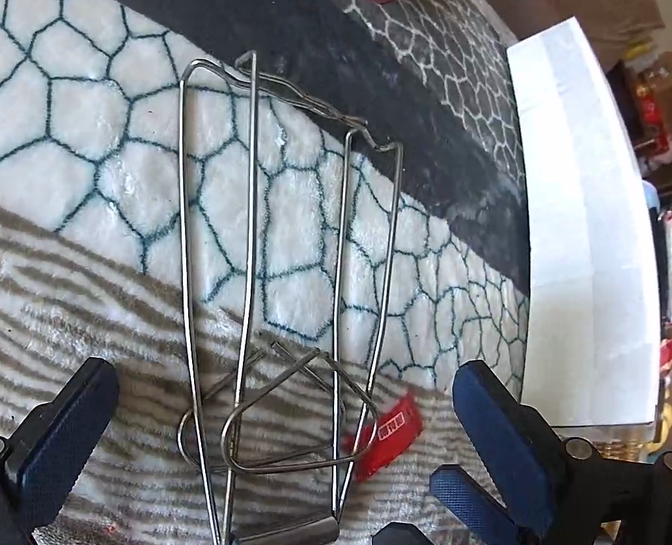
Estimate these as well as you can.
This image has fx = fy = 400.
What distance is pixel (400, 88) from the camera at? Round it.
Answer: Estimated at 0.22 metres.
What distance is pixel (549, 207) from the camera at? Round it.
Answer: Estimated at 0.29 metres.
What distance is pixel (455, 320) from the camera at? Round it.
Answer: Estimated at 0.22 metres.
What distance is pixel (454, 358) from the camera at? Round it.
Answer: Estimated at 0.21 metres.
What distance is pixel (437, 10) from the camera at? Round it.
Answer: Estimated at 0.29 metres.
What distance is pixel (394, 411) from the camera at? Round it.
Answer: Estimated at 0.18 metres.
